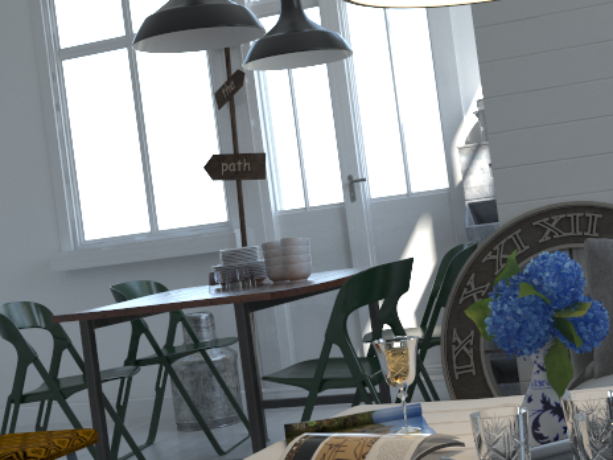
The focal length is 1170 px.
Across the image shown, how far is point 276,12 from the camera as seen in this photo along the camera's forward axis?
7817 millimetres

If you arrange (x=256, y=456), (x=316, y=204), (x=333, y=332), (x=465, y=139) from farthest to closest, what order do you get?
(x=316, y=204), (x=465, y=139), (x=333, y=332), (x=256, y=456)

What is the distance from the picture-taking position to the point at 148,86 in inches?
324

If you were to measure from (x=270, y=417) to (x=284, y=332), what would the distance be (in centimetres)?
62

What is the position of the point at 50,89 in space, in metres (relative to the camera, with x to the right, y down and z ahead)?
(-1.83, -1.01, 8.48)

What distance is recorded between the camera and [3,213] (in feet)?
28.6

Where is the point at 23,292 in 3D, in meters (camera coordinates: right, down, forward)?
(-2.07, 0.46, 8.68)

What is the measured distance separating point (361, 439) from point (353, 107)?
554 centimetres

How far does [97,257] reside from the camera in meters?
8.21

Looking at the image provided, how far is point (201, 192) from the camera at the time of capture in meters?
8.12

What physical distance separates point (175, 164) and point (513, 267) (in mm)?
6227

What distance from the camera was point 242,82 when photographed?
7.60m

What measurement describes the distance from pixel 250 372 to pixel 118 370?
125 cm

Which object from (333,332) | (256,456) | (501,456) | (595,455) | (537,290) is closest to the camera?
(595,455)

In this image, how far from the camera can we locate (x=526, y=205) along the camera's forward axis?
189 inches

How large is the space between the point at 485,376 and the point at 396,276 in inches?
21.3

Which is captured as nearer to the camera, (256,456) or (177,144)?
(256,456)

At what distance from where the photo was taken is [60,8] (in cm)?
850

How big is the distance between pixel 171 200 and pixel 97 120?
82cm

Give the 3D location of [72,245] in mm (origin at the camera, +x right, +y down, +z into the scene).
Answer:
(-1680, 108, 8483)

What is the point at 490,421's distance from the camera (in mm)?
1807

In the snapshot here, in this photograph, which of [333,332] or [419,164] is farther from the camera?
[419,164]
